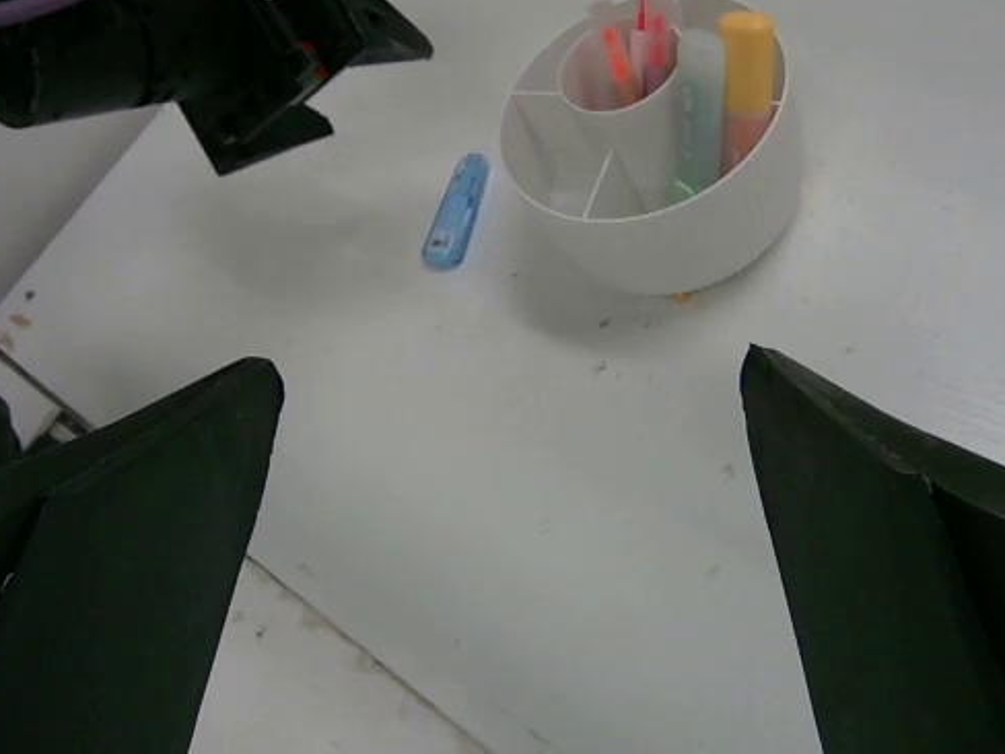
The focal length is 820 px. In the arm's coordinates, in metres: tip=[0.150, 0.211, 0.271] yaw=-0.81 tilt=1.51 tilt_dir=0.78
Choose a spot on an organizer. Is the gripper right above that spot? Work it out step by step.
Organizer: at (618, 172)
Going straight down, the gripper lands at: (759, 639)
Gap right in the image ≈ -0.018 m
Gap up in the image ≈ 0.193 m
Image right, in the arm's axes = (cos(yaw), sin(yaw)) = (cos(-0.81), sin(-0.81)) = (0.689, -0.724)
Image up, in the arm's axes = (-sin(yaw), cos(yaw)) = (0.724, 0.689)
Move = gap right * image right + gap up * image up = -0.018 * (0.689, -0.724) + 0.193 * (0.724, 0.689) = (0.127, 0.146) m
Target = tip + move = (0.150, 0.211) + (0.127, 0.146) = (0.277, 0.357) m
Length of the move = sqrt(0.127^2 + 0.146^2) = 0.194 m
Lined up (within 0.02 m)? 0.194 >= 0.02, so no
